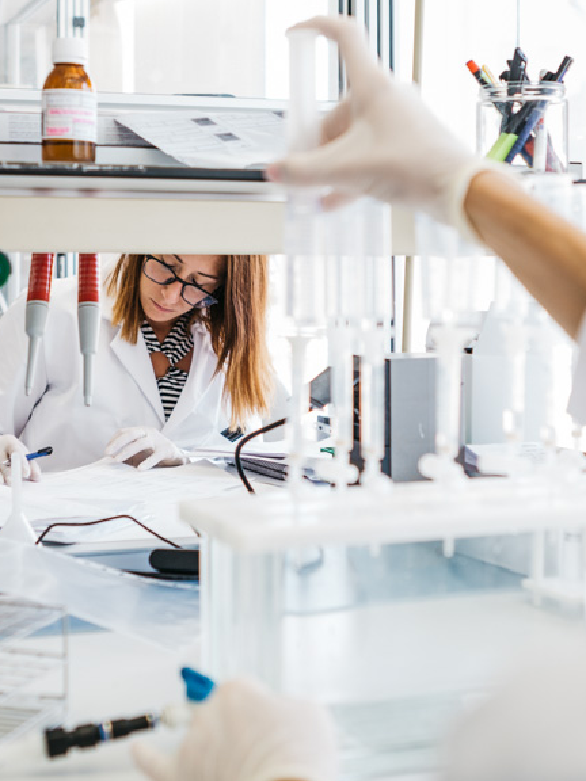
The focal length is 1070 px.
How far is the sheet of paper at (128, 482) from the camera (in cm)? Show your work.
Opposite edges: (43, 479), (239, 483)
Real size across the view ~ 31.5 cm
Size in the image = sqrt((239 - 43)**2 + (483 - 479)**2) = 196 px
Depth = focal length * real size / size in the image = 1070 * 31.5 / 196 = 172.0 cm
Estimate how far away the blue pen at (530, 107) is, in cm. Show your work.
Opposite edges: (571, 57), (529, 164)
Real size across the view ~ 14.1 cm
Size in the image = sqrt((571 - 529)**2 + (164 - 57)**2) = 115 px
Depth = focal length * real size / size in the image = 1070 * 14.1 / 115 = 131.2 cm
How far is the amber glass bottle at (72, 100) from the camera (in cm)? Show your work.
Opposite edges: (69, 37), (68, 161)
Real size across the view ~ 13.5 cm
Size in the image = sqrt((69 - 68)**2 + (161 - 37)**2) = 124 px
Depth = focal length * real size / size in the image = 1070 * 13.5 / 124 = 116.5 cm
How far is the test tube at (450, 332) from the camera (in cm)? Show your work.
Opposite edges: (449, 226), (452, 482)
Real size across the view ~ 26.1 cm
Size in the image = sqrt((452 - 449)**2 + (482 - 226)**2) = 256 px
Depth = focal length * real size / size in the image = 1070 * 26.1 / 256 = 109.1 cm
